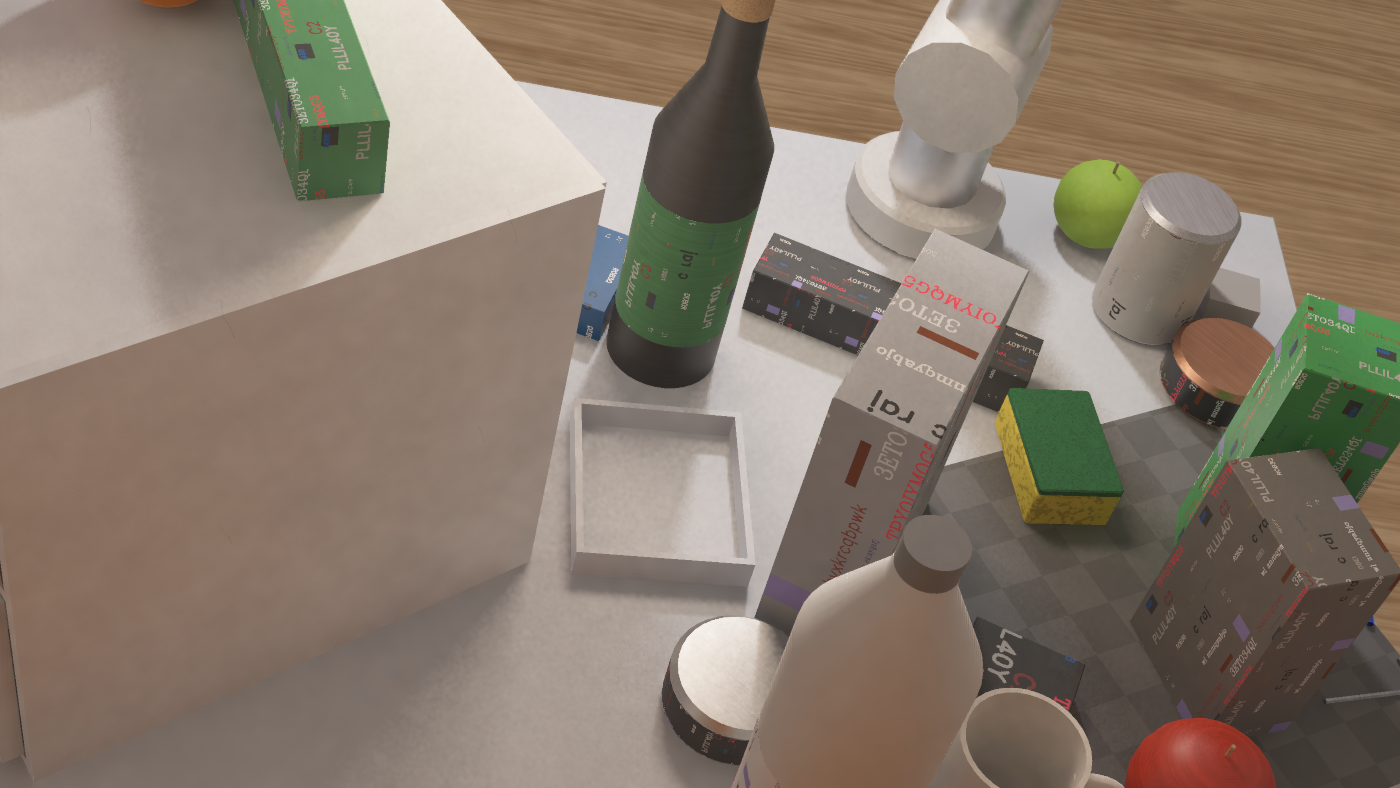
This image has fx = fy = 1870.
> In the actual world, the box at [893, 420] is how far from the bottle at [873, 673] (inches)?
7.8
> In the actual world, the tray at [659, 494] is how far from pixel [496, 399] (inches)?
8.7
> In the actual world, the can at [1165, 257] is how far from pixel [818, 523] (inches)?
16.2
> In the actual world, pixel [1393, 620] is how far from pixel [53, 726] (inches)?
76.4
